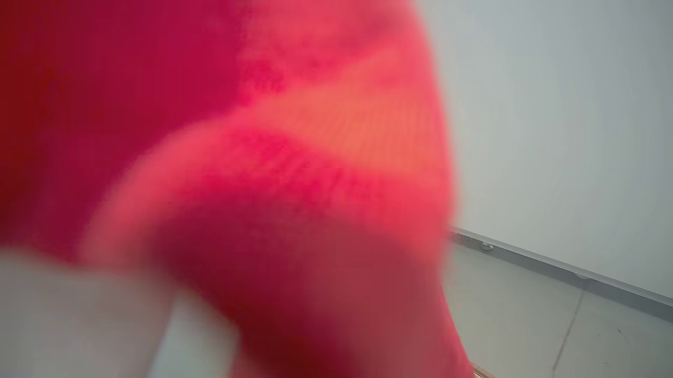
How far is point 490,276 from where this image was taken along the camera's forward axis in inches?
29.11

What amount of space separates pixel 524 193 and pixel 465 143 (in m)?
0.191

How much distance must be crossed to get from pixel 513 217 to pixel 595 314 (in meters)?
0.290

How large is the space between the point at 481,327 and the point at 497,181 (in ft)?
1.203

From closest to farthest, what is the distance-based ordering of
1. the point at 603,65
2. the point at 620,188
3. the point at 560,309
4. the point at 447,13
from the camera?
the point at 603,65 → the point at 620,188 → the point at 447,13 → the point at 560,309

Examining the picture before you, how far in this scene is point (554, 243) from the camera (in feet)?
2.071

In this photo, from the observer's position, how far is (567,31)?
441mm

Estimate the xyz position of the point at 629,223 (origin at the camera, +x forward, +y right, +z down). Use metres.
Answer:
(0.506, 0.602, 0.027)

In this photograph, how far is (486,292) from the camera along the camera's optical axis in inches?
27.41

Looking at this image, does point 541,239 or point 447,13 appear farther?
point 541,239

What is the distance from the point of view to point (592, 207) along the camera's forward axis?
54.0cm

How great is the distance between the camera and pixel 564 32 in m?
0.444

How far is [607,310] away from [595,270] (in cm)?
10.7

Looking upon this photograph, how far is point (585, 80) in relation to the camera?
455 mm

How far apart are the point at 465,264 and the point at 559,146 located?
40.8 centimetres

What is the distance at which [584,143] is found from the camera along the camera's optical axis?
49.9 cm

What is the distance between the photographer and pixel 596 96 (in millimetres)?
455

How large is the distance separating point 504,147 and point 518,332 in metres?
0.438

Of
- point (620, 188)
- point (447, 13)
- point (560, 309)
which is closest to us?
point (620, 188)

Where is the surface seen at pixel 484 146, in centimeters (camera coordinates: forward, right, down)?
(64.1, 36.8, -16.1)

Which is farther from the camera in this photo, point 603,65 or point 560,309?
point 560,309

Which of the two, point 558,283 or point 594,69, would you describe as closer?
point 594,69

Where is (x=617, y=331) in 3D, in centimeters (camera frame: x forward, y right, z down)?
(54.7, 63.1, 27.3)
